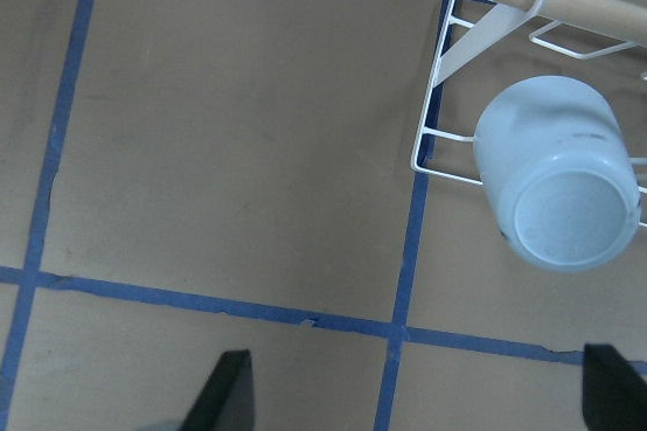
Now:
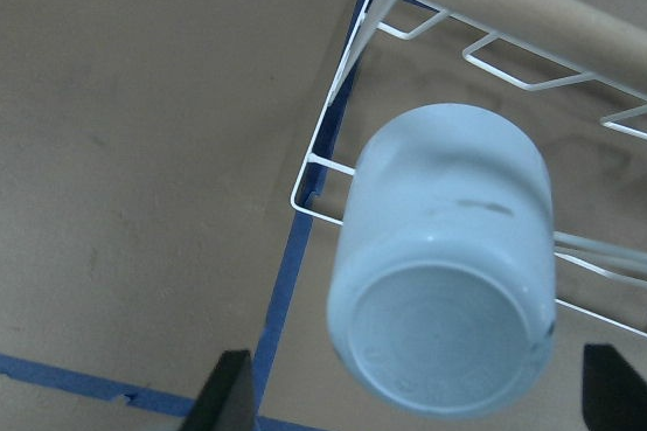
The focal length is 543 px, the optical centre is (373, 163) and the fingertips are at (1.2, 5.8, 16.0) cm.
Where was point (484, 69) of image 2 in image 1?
[546, 47]
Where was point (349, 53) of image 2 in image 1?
[443, 47]
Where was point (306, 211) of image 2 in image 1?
[424, 170]
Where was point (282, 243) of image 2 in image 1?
[408, 197]
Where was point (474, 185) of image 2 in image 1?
[579, 124]
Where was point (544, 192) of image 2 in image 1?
[617, 127]
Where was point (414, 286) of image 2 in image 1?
[554, 187]
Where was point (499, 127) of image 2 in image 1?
[584, 90]
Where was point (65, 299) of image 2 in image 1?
[259, 253]
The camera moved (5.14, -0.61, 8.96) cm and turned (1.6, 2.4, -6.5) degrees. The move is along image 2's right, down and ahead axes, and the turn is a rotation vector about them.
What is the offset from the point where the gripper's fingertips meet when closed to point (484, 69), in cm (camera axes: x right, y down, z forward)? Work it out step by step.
Match in image 1: (546, 47)
Lens distortion: small
Without the rotation = (546, 47) rotated by (-1.6, -2.4, 6.5) degrees = (531, 83)
Shift in x = 531 - 484 = 47 px
Pixels from centre = 531 - 373 = 158 px
Depth = (focal length · move right - pixels from centre · move ahead) / shift = (543 · 5.14 - 158 · 8.96) / 47 = (2791.02 - 1415.68) / 47 = 1375.34 / 47 = 29.3 cm
Right of the camera = (x - centre x) · depth / focal length = (484 - 373) · 29.3 / 543 = 6.0 cm
Down from the camera = (y - centre y) · depth / focal length = (69 - 163) · 29.3 / 543 = -5.1 cm
From the fingertips = (right, down, depth) - fingertips = (6.0, -5.1, 29.3) - (1.2, 5.8, 16.0) = (4.8, -10.9, 13.3) cm
Between the fingers? no
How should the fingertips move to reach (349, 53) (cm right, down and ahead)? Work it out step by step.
Match in image 1: (443, 47)
Lens distortion: small
Without the rotation = (443, 47) rotated by (-1.6, -2.4, 6.5) degrees = (431, 71)
Shift in x = 431 - 349 = 82 px
Pixels from centre = 431 - 373 = 58 px
Depth = (focal length · move right - pixels from centre · move ahead) / shift = (543 · 5.14 - 58 · 8.96) / 82 = (2791.02 - 519.68) / 82 = 2271.34 / 82 = 27.7 cm
Right of the camera = (x - centre x) · depth / focal length = (349 - 373) · 27.7 / 543 = -1.2 cm
Down from the camera = (y - centre y) · depth / focal length = (53 - 163) · 27.7 / 543 = -5.6 cm
From the fingertips = (right, down, depth) - fingertips = (-1.2, -5.6, 27.7) - (1.2, 5.8, 16.0) = (-2.4, -11.4, 11.7) cm
Between the fingers? no
